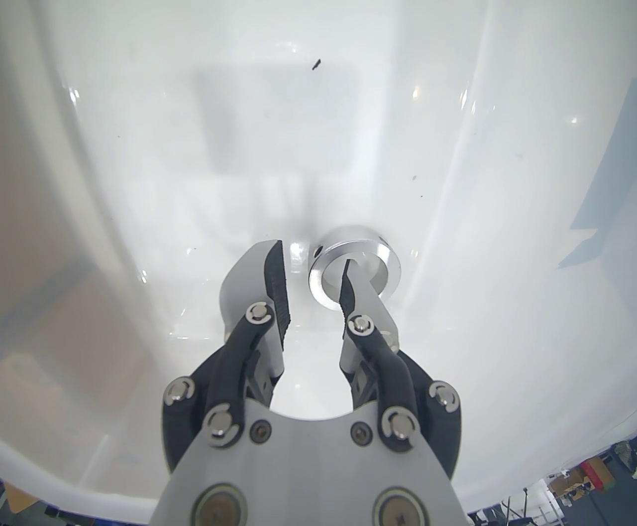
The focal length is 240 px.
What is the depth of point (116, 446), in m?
0.111
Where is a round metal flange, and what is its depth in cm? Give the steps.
Location: (359, 243)
Endpoints: (308, 275), (396, 255)
Size in the image = sqrt((396 - 308)**2 + (275 - 255)**2) = 90 px
Actual size ~ 4.8 cm
Depth = focal length * actual size / size in the image = 240 * 4.8 / 90 = 12.8 cm
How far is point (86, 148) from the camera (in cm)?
10.0
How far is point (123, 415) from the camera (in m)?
0.121
